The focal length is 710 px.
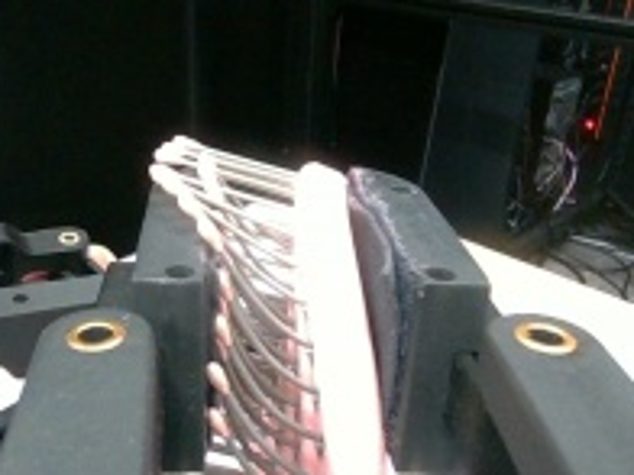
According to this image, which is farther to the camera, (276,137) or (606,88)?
(606,88)

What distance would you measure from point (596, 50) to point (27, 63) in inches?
59.95

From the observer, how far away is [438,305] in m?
0.080

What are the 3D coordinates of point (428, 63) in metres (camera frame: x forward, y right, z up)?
(1.450, 0.221, 0.355)

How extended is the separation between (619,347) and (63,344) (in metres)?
0.491

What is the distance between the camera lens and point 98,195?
4.517ft

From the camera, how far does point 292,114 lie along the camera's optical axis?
162.5 cm

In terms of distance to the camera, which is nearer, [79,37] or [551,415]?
[551,415]

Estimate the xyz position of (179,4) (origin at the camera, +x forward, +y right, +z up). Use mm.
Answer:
(1359, -274, 464)

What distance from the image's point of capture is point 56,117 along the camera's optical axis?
4.069ft

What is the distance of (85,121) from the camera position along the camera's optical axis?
50.90 inches

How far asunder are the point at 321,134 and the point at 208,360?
1582mm

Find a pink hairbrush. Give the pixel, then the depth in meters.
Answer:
(334, 357), 0.085 meters

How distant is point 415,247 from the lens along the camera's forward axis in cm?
8.7

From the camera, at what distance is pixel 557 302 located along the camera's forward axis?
0.554 meters

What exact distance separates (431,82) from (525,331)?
143.7 centimetres

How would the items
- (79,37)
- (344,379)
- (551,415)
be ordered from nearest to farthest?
(551,415) → (344,379) → (79,37)

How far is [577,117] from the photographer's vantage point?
2.037 meters
